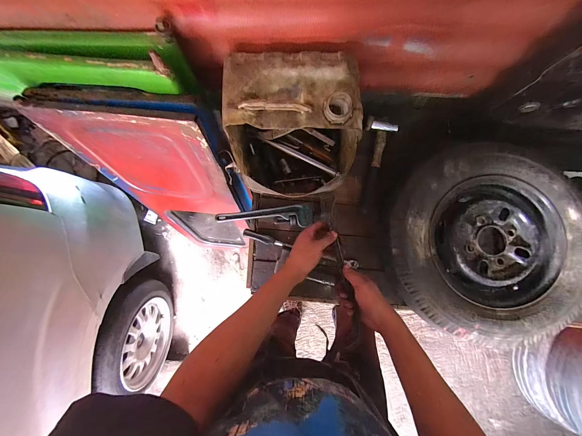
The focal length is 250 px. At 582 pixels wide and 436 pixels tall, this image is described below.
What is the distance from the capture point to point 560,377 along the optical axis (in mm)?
1065

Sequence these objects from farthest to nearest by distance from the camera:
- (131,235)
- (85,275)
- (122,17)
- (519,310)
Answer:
(131,235), (85,275), (519,310), (122,17)

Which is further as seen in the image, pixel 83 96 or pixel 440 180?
pixel 440 180

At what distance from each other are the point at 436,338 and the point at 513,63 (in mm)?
1303

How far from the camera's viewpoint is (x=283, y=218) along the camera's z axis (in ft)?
2.449

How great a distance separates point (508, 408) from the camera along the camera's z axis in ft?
4.266

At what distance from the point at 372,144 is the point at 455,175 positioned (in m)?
0.247

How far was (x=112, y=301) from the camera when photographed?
3.212ft

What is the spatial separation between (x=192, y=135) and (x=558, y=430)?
7.260 ft

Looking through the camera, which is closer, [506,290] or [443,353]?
[506,290]

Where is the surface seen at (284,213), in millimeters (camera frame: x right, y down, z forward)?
(-20, -12, 748)

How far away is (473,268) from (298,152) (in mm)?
553

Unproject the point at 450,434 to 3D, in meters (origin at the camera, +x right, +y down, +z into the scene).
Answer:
(0.231, 0.314, 0.361)

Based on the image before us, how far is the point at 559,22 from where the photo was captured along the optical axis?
0.446m

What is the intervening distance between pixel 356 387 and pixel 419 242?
357 mm

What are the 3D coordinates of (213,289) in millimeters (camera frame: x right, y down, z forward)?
(-463, 423, 1480)

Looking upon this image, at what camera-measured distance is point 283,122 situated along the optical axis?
52.1 centimetres

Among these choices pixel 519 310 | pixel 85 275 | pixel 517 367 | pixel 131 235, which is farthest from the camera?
pixel 517 367

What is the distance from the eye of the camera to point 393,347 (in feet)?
1.429

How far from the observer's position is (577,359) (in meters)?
1.016

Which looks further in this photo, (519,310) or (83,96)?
(519,310)

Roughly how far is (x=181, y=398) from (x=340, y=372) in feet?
1.057

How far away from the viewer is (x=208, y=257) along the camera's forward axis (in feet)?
4.886
